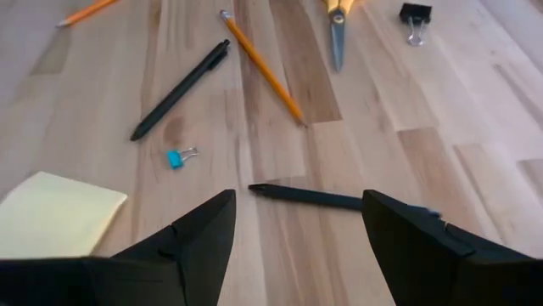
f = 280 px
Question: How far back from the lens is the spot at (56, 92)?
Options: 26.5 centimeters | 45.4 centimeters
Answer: 26.5 centimeters

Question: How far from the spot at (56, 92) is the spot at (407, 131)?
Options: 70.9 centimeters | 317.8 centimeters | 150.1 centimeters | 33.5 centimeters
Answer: 33.5 centimeters

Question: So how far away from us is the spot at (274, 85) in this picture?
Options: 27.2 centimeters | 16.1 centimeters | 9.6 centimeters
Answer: 27.2 centimeters

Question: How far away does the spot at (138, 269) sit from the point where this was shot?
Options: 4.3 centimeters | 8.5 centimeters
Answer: 4.3 centimeters

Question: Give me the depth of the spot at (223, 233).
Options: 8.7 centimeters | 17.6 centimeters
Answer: 8.7 centimeters

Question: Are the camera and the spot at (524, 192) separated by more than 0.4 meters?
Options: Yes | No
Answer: No

